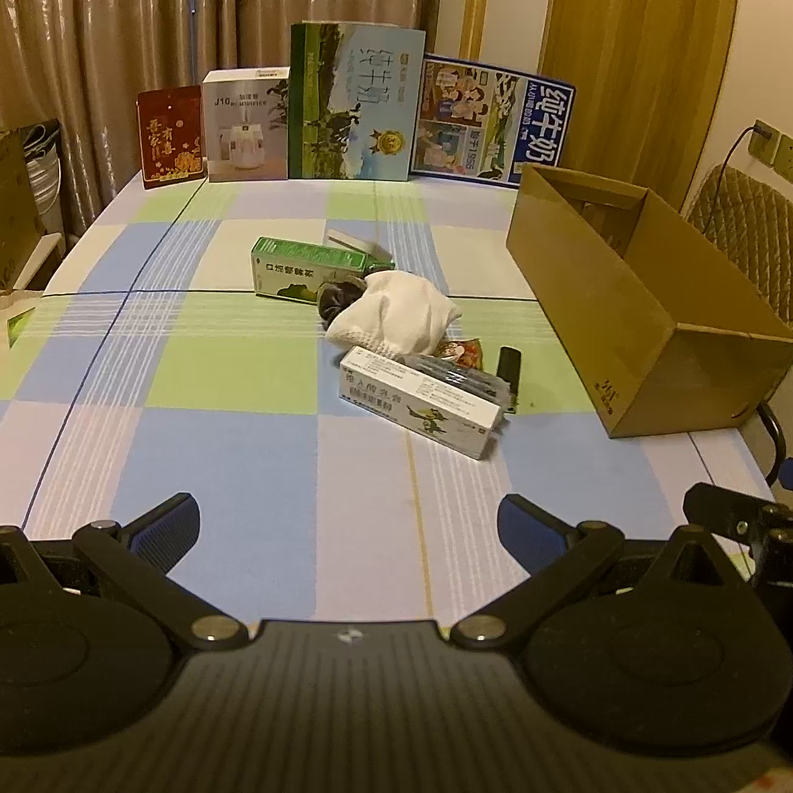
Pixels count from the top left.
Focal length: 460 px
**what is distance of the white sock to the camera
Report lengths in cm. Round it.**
Looks like 38 centimetres.

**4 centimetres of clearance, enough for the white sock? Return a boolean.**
false

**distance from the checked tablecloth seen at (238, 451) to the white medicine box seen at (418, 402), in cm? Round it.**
I'd say 14 centimetres.

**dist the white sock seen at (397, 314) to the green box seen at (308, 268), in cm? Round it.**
Close to 11 centimetres.

